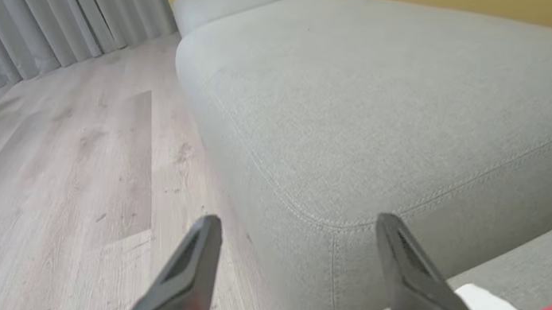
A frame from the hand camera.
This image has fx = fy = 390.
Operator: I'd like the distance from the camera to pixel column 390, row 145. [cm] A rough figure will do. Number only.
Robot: 42
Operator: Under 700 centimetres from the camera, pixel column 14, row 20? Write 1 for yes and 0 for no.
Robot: 1
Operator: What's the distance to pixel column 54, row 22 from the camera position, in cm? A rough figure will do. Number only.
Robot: 297
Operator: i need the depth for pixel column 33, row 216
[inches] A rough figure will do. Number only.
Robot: 48
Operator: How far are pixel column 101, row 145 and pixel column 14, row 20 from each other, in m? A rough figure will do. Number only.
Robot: 1.99
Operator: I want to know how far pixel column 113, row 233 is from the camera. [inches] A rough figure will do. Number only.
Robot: 41
